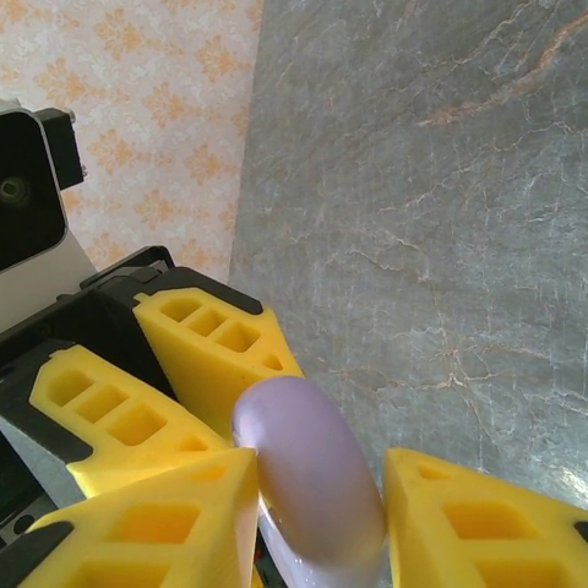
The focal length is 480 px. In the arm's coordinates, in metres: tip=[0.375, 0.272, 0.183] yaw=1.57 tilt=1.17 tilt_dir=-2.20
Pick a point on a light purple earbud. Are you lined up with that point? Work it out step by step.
Light purple earbud: at (319, 490)
Going straight down, the gripper lands at: (321, 470)
Error right in the picture ~ 0.008 m
Error up in the picture ~ -0.001 m
Picture right, in the arm's axes = (cos(yaw), sin(yaw)) = (cos(1.57), sin(1.57)) = (0.001, 1.000)
Picture up, in the arm's axes = (-sin(yaw), cos(yaw)) = (-1.000, 0.001)
Move = error right * picture right + error up * picture up = 0.008 * (0.001, 1.000) + (-0.001) * (-1.000, 0.001) = (0.001, 0.008) m
New position = tip + move = (0.375, 0.272) + (0.001, 0.008) = (0.376, 0.280) m
Distance to move = sqrt(0.001**2 + 0.008**2) = 0.008 m
Lined up (within 0.02 m)? 0.008 < 0.02, so yes
